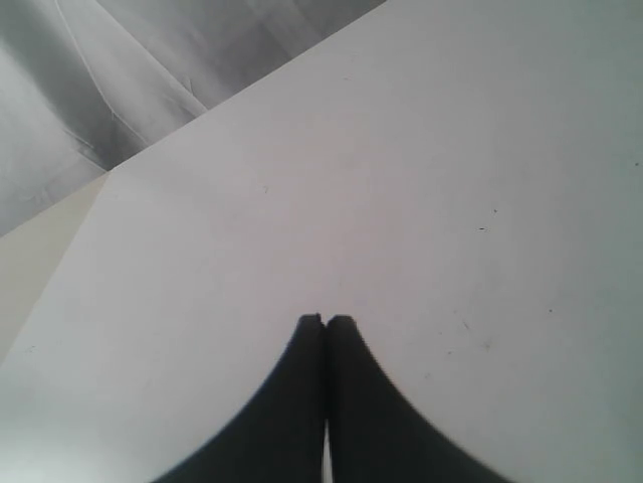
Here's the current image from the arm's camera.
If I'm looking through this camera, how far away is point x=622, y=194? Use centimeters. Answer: 27.2 centimeters.
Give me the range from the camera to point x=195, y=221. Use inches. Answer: 21.8 inches.
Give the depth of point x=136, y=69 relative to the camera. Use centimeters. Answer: 77.9 centimeters.
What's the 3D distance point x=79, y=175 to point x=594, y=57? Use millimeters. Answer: 867 millimeters.
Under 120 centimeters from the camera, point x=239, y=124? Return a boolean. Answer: True
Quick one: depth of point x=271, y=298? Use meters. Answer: 0.384 meters.
